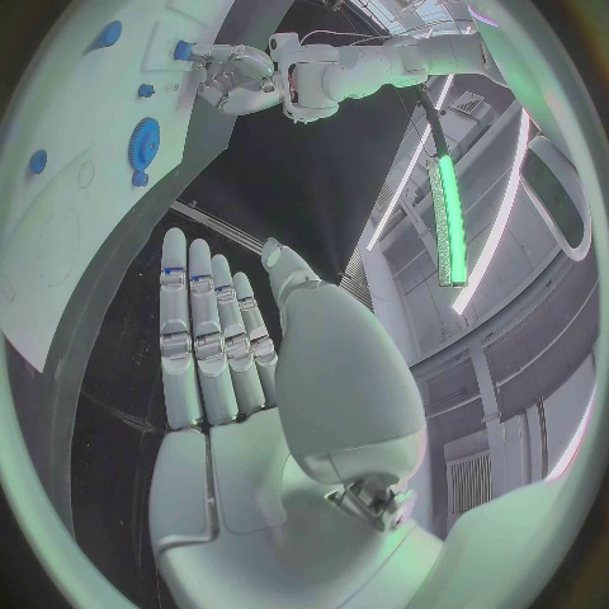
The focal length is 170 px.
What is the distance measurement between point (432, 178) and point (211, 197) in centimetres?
111.6

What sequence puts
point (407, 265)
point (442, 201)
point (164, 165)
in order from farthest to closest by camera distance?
point (407, 265) → point (442, 201) → point (164, 165)

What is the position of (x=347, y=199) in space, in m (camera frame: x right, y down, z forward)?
(0.366, -0.641, 1.188)

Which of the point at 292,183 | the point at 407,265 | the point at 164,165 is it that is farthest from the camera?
the point at 407,265

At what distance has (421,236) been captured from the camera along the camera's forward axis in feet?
6.63

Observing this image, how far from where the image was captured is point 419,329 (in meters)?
2.18

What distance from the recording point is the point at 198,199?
0.86 metres

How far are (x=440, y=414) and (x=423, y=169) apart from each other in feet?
10.65

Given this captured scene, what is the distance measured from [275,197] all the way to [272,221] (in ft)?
0.44

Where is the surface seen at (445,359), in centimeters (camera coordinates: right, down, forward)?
(165.2, 49.9, 146.9)

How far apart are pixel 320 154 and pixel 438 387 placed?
2644 millimetres

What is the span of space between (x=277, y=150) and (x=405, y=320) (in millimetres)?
2441

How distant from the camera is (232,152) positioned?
2.692 feet

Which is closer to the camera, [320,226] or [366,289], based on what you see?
[320,226]

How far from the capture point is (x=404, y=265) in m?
2.46

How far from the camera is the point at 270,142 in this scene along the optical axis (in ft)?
2.80

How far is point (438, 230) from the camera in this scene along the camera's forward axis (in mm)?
449

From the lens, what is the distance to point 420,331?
7.098 feet

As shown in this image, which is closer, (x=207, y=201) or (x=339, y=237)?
(x=207, y=201)

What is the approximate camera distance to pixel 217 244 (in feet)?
2.91

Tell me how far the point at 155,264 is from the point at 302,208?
952mm

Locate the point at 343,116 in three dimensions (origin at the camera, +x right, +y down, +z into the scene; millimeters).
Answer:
(293, -1006, 855)

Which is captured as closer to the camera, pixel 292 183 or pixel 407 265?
pixel 292 183
